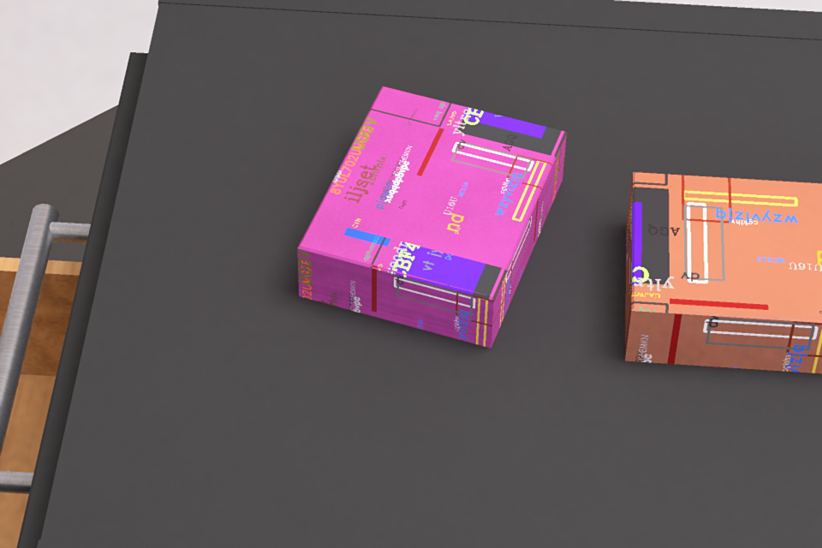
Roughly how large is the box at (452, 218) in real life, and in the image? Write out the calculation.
Real span ~ 7.6 cm
Opposite edges: (330, 186), (535, 241)
Span in pixels = sqrt((535 - 330)**2 + (241 - 186)**2) = 212 px
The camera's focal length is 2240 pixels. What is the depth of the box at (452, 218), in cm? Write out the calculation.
Distance = focal length * real span / span in pixels = 2240 * 7.6 / 212 = 80.3 cm
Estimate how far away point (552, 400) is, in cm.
76.1
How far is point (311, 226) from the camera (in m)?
0.778
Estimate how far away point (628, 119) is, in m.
0.855
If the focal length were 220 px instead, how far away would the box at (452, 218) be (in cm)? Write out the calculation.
Distance = focal length * real span / span in pixels = 220 * 7.6 / 212 = 7.9 cm
